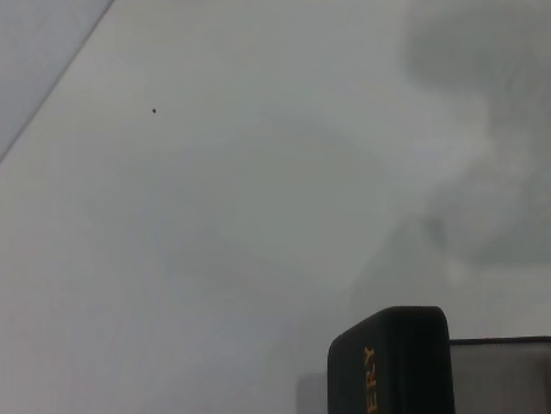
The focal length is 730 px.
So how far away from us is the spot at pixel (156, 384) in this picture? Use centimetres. 34.8 centimetres.
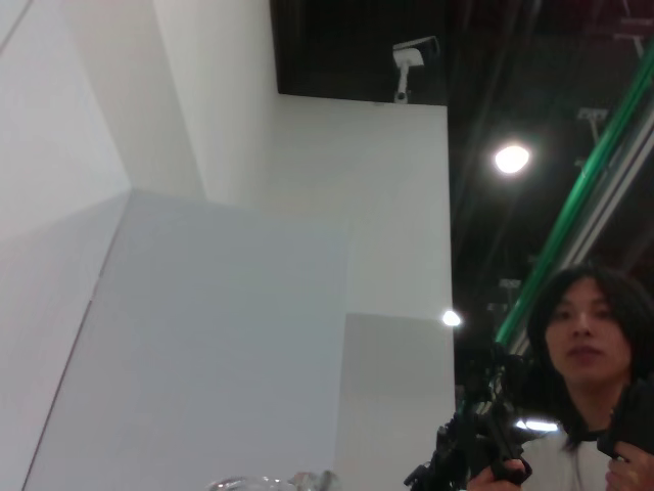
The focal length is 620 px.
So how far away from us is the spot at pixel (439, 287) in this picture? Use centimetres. 212.6 centimetres.
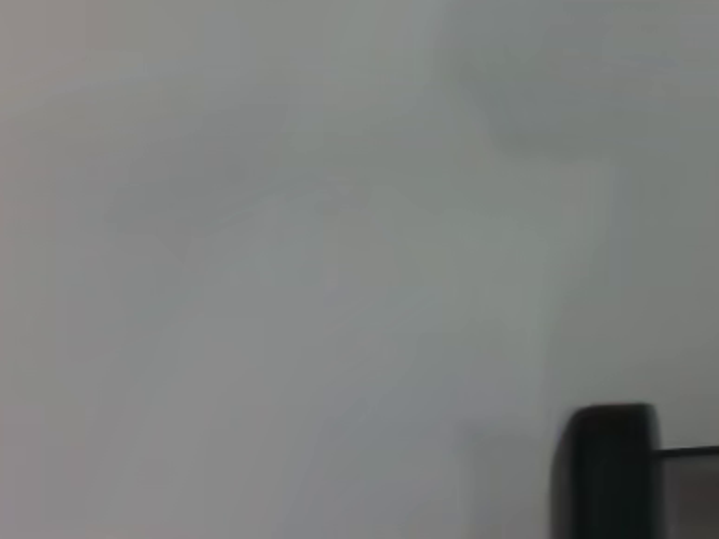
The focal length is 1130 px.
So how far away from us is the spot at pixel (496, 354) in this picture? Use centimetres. 31.2 centimetres.
